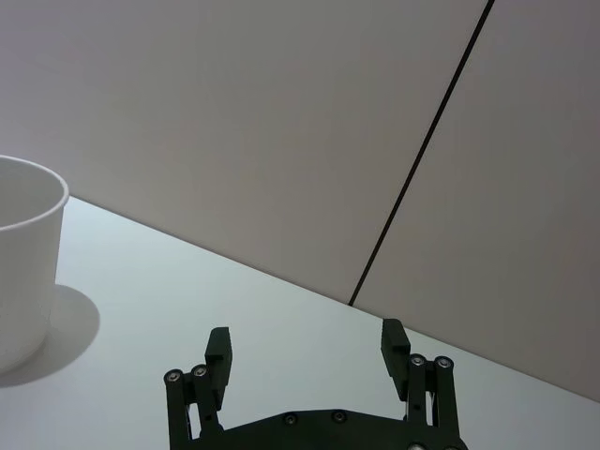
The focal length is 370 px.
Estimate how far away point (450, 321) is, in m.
0.364
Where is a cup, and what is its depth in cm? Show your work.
Pixel: (34, 194)
Edges: (34, 163), (34, 352)
Apparent size = 352 - 163 = 189 px
Physical size ~ 12.3 cm
Depth = focal length * physical size / apparent size = 370 * 12.3 / 189 = 24.1 cm
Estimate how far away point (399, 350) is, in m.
0.158
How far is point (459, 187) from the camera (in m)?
0.305
